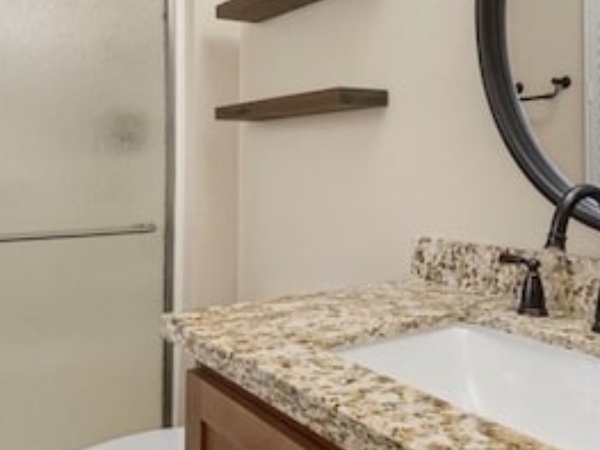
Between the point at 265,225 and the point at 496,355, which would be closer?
the point at 496,355

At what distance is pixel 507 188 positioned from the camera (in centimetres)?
114

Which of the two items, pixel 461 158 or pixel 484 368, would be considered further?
pixel 461 158

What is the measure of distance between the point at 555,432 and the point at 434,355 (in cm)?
20

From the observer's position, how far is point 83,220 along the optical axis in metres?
1.90

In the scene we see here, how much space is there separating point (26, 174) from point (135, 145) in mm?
315

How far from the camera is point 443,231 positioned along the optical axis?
1.27 m

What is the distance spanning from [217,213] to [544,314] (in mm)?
1194

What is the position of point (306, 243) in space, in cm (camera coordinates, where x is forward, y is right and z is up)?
(170, 2, -4)

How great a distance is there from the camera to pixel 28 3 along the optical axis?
1773mm

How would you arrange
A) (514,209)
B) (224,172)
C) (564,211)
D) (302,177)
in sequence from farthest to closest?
(224,172) > (302,177) > (514,209) > (564,211)

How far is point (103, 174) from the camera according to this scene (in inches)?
75.5

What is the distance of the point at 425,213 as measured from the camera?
51.7 inches

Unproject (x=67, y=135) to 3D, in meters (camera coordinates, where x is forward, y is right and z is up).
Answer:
(1.86, -0.67, 0.26)

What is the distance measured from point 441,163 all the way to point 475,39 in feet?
0.83

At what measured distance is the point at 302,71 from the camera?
1.67 meters

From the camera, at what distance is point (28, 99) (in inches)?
70.7

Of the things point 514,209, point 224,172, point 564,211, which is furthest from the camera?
point 224,172

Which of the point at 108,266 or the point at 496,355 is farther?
the point at 108,266

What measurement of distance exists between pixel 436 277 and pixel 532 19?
0.52 meters

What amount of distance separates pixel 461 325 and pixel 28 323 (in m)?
1.34

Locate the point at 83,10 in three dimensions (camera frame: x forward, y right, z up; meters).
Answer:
(1.85, -0.64, 0.64)

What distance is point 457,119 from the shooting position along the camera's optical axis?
123 centimetres
